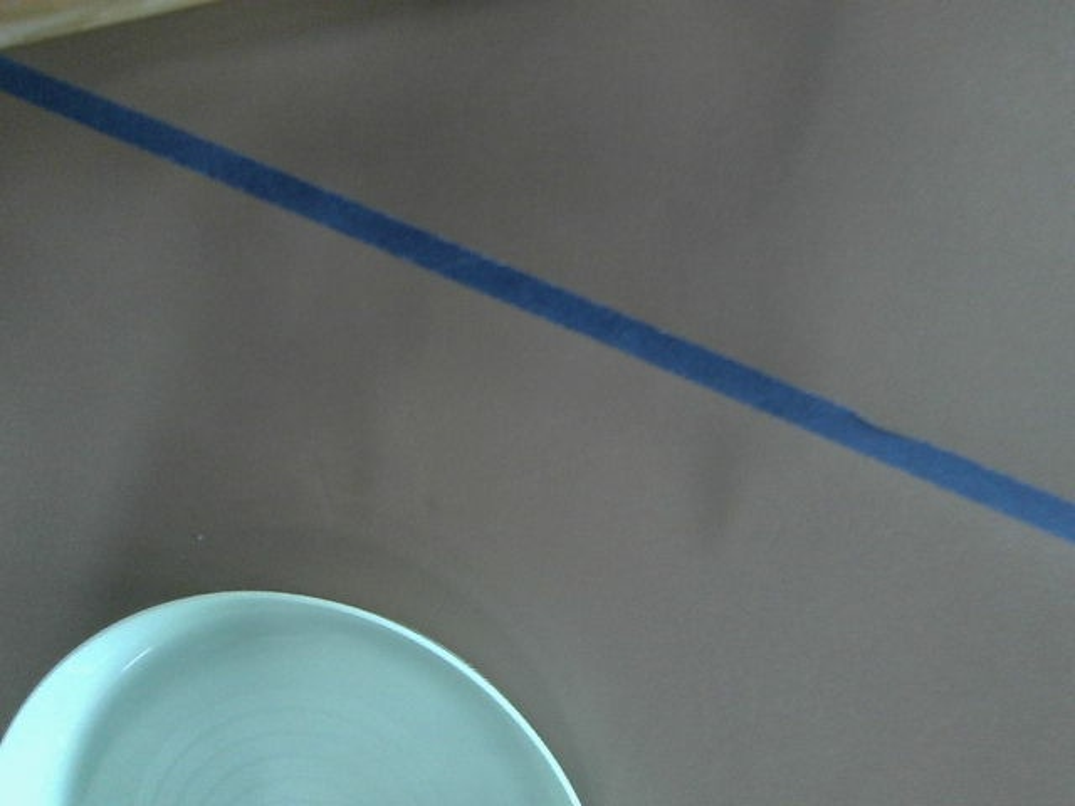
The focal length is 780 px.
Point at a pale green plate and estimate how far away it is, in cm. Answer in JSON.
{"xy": [219, 697], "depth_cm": 23.2}
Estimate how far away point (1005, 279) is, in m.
0.20
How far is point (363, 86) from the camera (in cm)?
21.8
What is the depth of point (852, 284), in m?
0.21
